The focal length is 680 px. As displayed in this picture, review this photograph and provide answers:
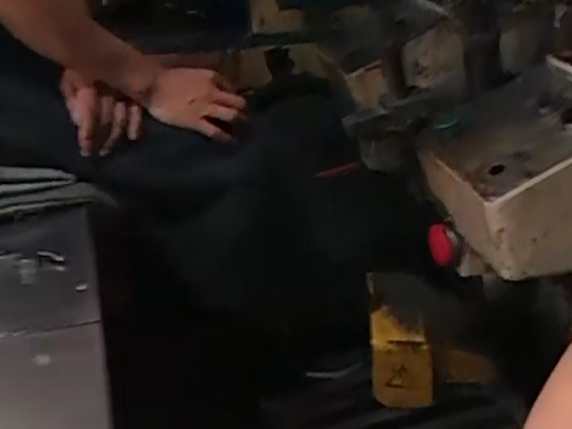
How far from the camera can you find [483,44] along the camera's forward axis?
1.276 m

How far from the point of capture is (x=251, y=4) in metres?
2.141

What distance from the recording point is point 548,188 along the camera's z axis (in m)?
0.823

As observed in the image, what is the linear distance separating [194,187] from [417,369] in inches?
20.66

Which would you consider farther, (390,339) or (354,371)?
(354,371)

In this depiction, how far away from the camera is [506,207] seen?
0.824 meters

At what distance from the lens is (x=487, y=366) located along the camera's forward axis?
123.6 cm

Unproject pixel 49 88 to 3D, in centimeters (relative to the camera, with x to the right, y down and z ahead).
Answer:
(-28.9, -15.4, 84.3)

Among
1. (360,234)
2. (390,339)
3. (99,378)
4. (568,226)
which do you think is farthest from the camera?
(360,234)

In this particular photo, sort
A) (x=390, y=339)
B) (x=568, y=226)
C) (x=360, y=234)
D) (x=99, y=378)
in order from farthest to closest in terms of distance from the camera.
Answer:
(x=360, y=234), (x=390, y=339), (x=568, y=226), (x=99, y=378)

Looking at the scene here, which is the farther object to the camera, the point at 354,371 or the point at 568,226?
the point at 354,371

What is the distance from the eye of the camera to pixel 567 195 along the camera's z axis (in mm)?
841

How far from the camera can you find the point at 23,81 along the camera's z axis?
2.738 ft

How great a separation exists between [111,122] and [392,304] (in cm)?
68.7

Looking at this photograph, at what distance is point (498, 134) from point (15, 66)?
611 millimetres

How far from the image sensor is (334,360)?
131.7 cm

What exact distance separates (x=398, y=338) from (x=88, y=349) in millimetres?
630

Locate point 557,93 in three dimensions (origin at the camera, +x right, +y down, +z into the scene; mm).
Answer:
(379, -169, 940)

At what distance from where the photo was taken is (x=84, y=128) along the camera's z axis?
0.916 metres

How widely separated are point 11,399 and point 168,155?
368mm

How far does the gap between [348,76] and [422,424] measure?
0.648 m

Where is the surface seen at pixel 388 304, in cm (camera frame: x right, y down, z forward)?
(20.5, 17.9, 135.9)

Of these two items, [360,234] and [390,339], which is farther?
[360,234]
